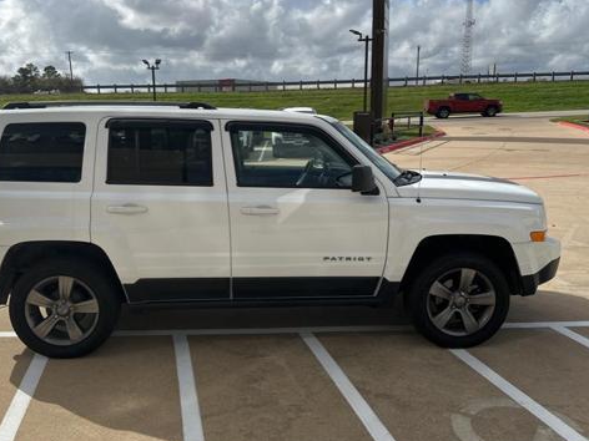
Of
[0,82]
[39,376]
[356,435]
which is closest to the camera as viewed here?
[356,435]

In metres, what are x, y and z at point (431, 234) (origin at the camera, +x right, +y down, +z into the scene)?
(1.01, 0.11, 4.19)

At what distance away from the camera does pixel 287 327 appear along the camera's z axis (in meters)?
4.95

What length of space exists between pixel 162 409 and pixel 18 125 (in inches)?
89.2

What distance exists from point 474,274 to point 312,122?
171 centimetres

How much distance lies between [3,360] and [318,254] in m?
2.57

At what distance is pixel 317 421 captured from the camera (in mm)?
3444

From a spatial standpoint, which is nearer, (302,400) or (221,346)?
(302,400)

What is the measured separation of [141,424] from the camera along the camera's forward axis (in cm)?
340

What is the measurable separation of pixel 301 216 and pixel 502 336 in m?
2.10

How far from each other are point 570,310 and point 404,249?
226 centimetres

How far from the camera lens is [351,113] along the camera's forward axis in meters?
43.5

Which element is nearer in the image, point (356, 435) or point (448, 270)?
point (356, 435)

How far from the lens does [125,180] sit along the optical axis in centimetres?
399

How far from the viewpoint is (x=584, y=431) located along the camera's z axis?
3416 mm

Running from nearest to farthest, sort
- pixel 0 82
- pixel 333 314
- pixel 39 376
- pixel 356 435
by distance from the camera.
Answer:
1. pixel 356 435
2. pixel 39 376
3. pixel 333 314
4. pixel 0 82

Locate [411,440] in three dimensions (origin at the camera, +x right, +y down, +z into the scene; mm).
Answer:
(672, 1273, 3275)

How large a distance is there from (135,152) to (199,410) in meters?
1.85

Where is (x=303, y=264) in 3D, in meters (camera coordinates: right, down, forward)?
(0.07, 0.33, 4.15)

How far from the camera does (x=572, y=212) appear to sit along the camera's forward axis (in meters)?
9.81

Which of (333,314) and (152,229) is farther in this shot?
(333,314)

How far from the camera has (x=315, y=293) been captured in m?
4.24

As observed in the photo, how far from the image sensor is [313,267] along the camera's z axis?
13.7 feet
